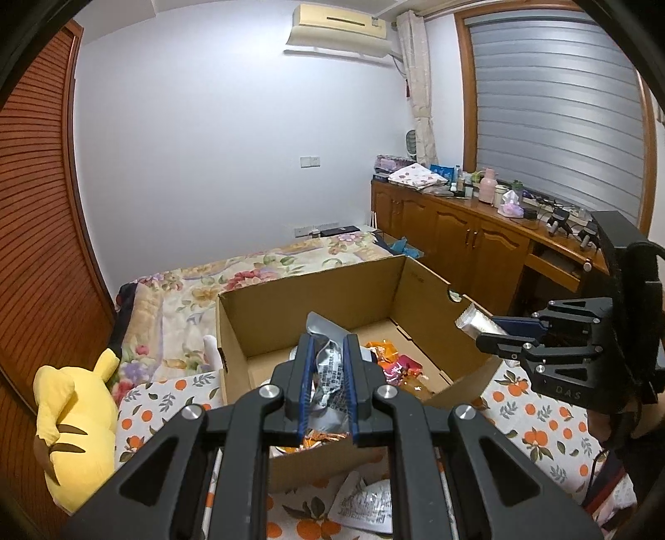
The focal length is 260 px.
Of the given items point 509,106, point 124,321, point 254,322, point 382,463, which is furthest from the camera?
point 509,106

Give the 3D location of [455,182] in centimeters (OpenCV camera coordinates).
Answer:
(92.3, -68.9, 164.2)

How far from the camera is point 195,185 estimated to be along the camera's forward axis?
1625 millimetres

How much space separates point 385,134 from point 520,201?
1.361 meters

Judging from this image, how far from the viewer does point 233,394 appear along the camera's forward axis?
0.210 m

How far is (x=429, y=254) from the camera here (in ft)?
5.876

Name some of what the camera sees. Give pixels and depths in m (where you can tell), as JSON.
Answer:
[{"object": "cluttered wooden cabinet", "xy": [478, 233], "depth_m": 1.318}, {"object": "open cardboard box", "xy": [266, 308], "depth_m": 0.353}, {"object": "yellow plush toy", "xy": [75, 416]}]

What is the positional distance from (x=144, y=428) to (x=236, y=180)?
183.9 centimetres

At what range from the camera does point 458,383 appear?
19.2 cm

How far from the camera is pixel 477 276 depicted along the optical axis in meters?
1.398

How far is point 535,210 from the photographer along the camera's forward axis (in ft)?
3.918

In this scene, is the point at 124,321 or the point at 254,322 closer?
the point at 254,322

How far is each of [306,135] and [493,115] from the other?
1.469m

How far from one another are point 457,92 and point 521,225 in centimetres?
121.5

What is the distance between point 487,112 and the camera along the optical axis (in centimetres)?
133.1

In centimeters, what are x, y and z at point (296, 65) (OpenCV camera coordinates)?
(-26.8, -165.0, 147.8)

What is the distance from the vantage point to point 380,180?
6.866 ft

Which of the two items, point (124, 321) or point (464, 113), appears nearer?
point (124, 321)
